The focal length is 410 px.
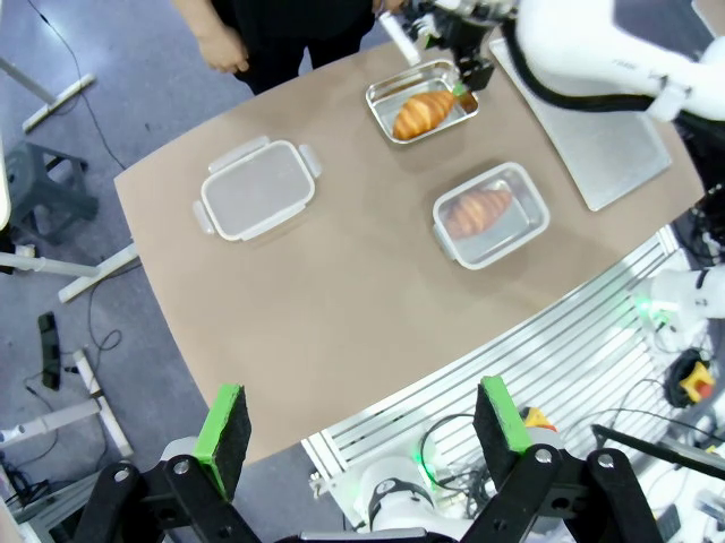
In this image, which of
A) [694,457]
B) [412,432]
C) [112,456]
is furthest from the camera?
[112,456]

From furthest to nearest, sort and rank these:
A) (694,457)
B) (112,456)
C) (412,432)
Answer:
(112,456) > (412,432) > (694,457)

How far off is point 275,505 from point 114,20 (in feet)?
8.466

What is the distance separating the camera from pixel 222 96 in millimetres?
1648

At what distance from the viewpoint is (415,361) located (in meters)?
0.685

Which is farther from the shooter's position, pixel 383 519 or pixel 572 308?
pixel 572 308

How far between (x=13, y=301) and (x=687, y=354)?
2729 millimetres

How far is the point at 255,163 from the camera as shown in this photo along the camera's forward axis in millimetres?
696

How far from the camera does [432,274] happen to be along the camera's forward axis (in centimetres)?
69.9

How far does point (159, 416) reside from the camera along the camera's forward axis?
5.133ft

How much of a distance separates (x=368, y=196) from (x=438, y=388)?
0.415m

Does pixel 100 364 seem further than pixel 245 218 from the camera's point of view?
Yes

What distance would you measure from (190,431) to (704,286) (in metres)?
1.836

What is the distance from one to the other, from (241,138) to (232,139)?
17 millimetres

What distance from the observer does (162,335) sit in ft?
5.222

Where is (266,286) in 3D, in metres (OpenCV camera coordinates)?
(-0.162, 0.016, 0.686)

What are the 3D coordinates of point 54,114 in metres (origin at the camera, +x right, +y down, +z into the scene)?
(-1.613, -0.856, 1.602)

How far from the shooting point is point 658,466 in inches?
30.66

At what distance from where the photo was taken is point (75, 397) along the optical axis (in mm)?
1537

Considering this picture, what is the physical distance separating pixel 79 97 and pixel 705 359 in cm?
276.5

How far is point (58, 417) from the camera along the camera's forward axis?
1.180 meters

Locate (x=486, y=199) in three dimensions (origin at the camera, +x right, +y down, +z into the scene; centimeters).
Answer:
(21.1, -13.2, 66.8)

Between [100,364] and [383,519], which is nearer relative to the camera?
[383,519]
